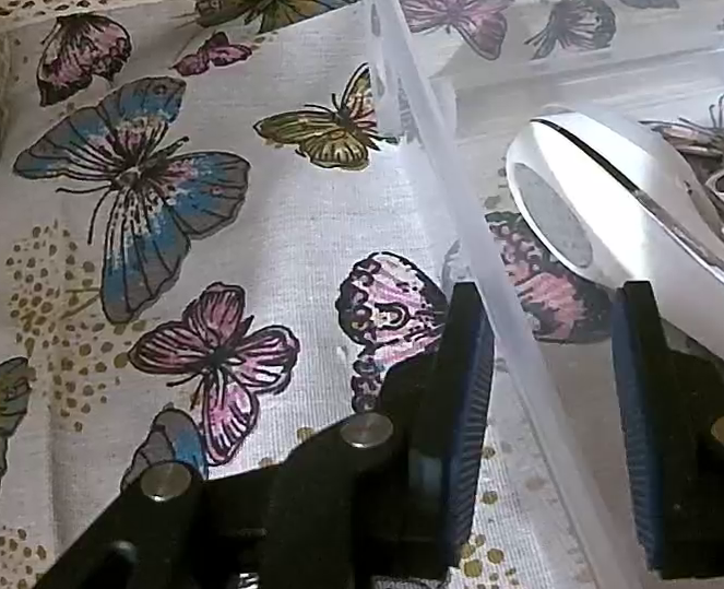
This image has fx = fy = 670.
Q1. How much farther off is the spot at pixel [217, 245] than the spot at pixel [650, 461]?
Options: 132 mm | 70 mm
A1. 132 mm

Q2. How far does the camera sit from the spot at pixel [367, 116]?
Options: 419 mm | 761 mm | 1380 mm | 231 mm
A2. 231 mm

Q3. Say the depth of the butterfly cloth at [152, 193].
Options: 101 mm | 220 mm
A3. 220 mm

